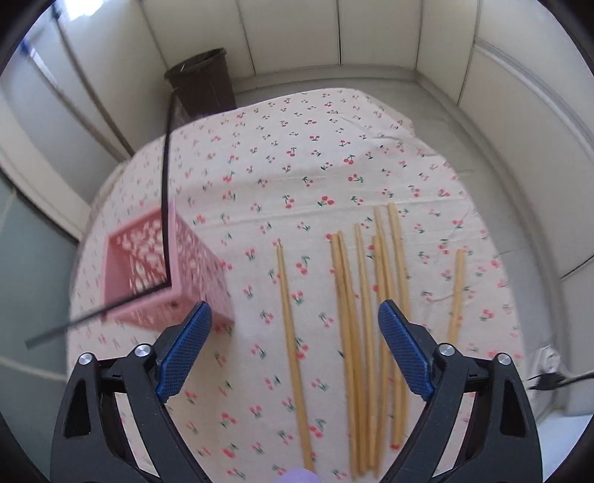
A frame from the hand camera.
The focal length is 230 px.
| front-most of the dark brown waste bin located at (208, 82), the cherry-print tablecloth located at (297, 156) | The cherry-print tablecloth |
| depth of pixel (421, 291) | 191 millimeters |
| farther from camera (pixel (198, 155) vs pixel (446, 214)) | Pixel (198, 155) |
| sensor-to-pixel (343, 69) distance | 858 millimeters |
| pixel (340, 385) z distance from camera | 164 millimeters |
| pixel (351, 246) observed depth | 222 millimeters |
